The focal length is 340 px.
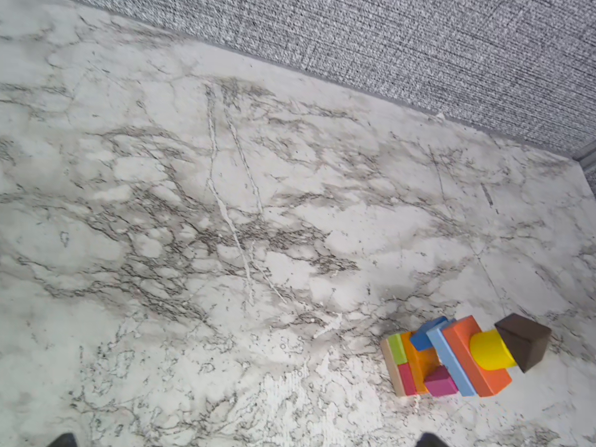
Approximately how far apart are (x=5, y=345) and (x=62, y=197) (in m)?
0.145

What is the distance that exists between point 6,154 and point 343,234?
0.399 metres

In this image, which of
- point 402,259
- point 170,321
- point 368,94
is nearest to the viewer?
point 170,321

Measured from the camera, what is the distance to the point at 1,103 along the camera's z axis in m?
0.347

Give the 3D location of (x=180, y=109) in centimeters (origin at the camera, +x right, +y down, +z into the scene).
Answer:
(-15.9, -14.0, 45.0)

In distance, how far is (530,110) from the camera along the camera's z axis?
29.76 inches

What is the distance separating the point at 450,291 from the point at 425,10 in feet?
1.308

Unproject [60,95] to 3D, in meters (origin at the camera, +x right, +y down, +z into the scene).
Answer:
(-0.285, -0.143, 0.384)

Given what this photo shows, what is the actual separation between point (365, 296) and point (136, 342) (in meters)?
0.268

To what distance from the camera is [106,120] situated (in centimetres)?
39.4

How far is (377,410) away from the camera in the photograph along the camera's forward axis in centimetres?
36.4

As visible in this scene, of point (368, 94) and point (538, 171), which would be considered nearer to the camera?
point (368, 94)

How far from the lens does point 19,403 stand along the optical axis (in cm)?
23.4

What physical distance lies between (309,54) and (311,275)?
1.247ft

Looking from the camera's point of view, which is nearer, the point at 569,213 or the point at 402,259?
the point at 402,259

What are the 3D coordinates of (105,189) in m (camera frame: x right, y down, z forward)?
(-0.212, -0.035, 0.352)

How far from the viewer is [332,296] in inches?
16.11

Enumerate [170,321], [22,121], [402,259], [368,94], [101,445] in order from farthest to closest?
[368,94]
[402,259]
[22,121]
[170,321]
[101,445]

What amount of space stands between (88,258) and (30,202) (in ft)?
0.269

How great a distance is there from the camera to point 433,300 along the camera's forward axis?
1.543ft

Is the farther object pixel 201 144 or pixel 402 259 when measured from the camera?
pixel 402 259

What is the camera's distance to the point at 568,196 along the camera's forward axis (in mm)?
733

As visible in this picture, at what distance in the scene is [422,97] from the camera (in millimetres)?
704
